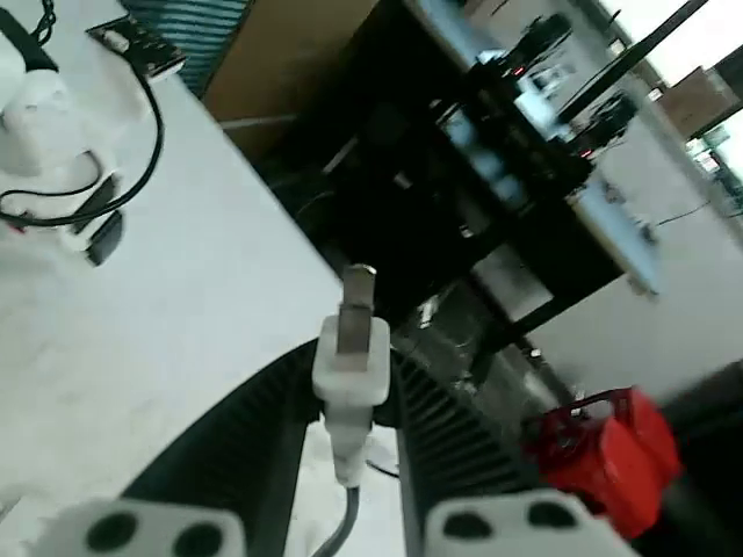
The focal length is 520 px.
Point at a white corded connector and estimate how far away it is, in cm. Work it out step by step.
Position in the image: (352, 356)
Endpoints: (312, 377), (389, 377)
Size in pixels = 389 − 312 = 77 px
Physical size ≈ 1.6 cm
Depth = focal length × physical size / size in pixels = 520 × 1.6 / 77 = 10.8 cm
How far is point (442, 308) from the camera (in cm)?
176.9
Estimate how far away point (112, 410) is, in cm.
31.3
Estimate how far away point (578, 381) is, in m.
2.118
